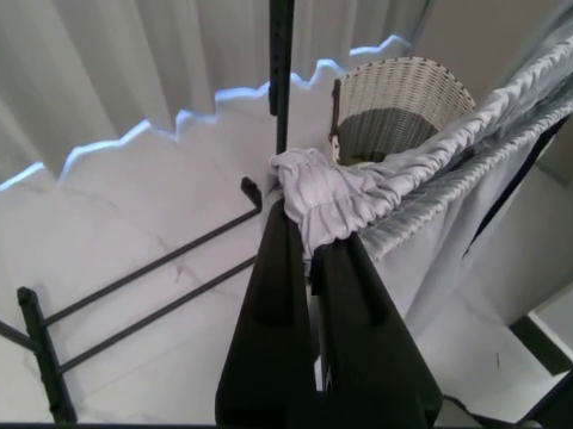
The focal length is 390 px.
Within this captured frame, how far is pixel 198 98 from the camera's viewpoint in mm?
1392

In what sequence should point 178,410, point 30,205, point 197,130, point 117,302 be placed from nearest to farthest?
1. point 178,410
2. point 117,302
3. point 30,205
4. point 197,130

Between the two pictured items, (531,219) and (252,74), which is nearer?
(531,219)

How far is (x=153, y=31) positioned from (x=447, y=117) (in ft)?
2.857

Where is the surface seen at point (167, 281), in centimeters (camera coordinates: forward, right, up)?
(107.8, -33.6, -19.1)

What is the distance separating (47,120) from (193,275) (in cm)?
68.9

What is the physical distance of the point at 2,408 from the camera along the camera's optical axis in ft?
2.879

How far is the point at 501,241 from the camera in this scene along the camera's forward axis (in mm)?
1196

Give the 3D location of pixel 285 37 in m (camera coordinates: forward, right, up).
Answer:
(0.690, -0.001, 0.317)

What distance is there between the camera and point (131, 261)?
1.110 metres

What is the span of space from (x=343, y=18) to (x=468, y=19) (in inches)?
17.40

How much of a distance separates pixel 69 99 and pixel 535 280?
1.504 m

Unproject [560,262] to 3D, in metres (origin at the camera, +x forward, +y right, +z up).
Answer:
(1.158, 0.804, -0.142)

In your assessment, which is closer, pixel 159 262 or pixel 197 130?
pixel 159 262

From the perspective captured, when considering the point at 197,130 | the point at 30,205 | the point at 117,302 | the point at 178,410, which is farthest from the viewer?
the point at 197,130

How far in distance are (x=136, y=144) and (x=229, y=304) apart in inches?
28.39

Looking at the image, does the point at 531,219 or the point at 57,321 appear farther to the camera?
the point at 531,219

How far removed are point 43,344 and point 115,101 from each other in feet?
2.580

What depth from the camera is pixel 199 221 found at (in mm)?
1201

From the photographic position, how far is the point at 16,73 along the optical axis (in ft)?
3.407

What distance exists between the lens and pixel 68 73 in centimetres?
112.1

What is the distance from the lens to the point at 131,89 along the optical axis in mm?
1282

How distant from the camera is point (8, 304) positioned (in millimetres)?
1018
